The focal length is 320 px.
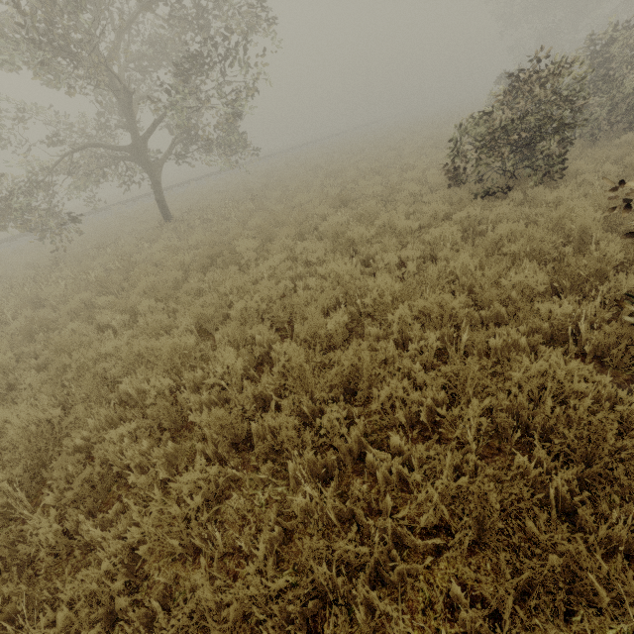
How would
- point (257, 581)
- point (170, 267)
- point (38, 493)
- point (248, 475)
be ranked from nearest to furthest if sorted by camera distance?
1. point (257, 581)
2. point (248, 475)
3. point (38, 493)
4. point (170, 267)

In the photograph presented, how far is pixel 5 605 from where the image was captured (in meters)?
2.38

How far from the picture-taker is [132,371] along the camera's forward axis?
4.89 m

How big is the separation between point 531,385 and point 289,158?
30.7 meters

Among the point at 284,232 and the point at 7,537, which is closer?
the point at 7,537

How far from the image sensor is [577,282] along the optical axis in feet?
14.2

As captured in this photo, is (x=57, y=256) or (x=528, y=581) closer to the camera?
(x=528, y=581)

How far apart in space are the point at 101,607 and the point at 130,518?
0.64 m

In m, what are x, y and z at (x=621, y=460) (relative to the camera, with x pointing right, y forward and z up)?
(2.49, 2.59, -1.17)

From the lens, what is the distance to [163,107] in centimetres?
1085

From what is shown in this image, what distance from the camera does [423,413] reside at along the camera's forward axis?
3.26 m

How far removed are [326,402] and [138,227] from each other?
15.7 meters

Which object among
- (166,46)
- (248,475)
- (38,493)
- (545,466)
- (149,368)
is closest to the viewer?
(545,466)

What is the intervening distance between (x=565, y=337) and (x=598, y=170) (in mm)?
7339

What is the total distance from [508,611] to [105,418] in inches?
180

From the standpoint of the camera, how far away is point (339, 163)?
18.6 metres

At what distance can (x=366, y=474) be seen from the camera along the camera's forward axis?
2924mm

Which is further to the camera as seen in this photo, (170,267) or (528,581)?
(170,267)

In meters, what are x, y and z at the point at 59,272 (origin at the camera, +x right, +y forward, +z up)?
(-8.74, 10.78, 1.50)

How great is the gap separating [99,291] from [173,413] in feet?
23.2

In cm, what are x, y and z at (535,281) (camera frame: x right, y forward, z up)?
(328, 476, 53)

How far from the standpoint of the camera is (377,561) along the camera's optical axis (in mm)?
2385

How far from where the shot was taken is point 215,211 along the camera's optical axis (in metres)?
13.5
